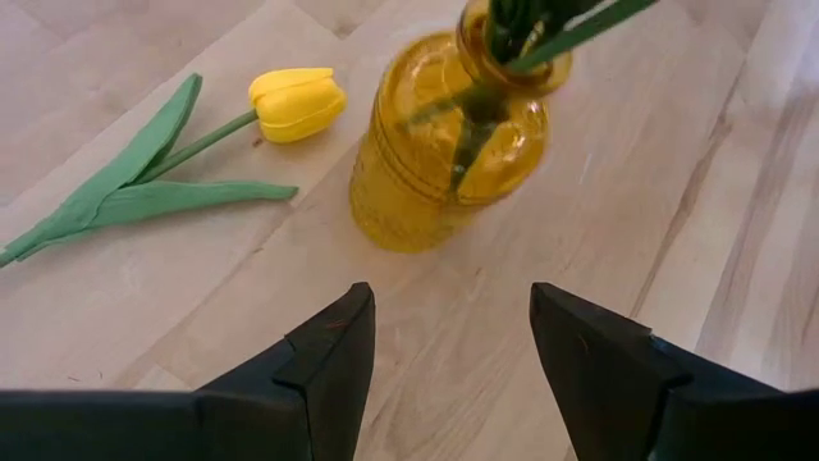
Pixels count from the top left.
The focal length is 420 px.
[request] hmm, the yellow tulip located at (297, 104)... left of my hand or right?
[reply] The answer is left.
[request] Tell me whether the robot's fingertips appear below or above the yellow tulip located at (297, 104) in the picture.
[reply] In the picture, the robot's fingertips are below the yellow tulip located at (297, 104).
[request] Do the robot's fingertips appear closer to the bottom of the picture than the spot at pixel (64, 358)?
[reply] No.
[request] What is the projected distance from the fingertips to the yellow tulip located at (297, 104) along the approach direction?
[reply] 10.8 centimeters in the pointing direction.
